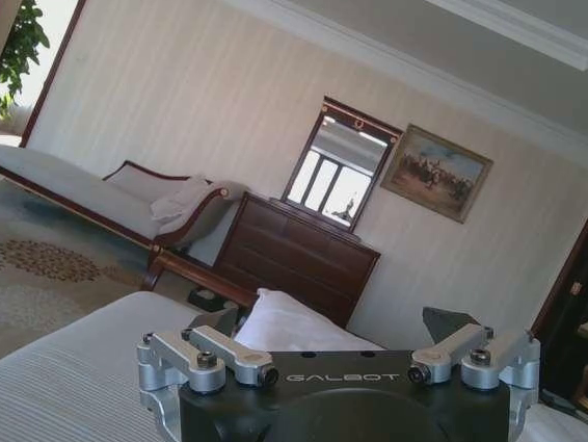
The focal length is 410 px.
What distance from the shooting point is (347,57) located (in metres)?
3.56

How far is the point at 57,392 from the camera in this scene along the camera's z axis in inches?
35.60

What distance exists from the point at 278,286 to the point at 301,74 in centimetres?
185.0

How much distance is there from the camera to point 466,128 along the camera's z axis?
3.51 meters

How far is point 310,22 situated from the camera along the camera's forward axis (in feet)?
11.55

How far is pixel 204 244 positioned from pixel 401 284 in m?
1.79

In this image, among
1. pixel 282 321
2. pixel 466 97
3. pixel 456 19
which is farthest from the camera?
pixel 466 97

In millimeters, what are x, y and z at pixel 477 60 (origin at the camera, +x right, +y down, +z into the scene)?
(1365, -1192, 2985)

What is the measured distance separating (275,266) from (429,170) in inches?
62.53

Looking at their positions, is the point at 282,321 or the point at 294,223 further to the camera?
the point at 294,223

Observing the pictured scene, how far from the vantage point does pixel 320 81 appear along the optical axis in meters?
3.59

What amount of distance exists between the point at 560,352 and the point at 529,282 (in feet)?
2.00

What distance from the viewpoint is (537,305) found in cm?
352.4

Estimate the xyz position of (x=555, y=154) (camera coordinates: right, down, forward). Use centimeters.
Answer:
(227.5, -58.0, 346.5)

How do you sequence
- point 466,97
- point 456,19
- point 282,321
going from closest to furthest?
point 282,321 → point 456,19 → point 466,97

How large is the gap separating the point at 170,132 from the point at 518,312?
11.440 feet

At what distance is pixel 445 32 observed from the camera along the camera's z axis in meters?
2.80

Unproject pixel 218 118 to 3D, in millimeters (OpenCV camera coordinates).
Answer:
(-667, -916, 3669)

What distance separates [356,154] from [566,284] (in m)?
2.10

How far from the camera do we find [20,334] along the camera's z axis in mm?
1774

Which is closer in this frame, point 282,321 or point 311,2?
point 282,321

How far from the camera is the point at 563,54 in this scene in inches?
98.07
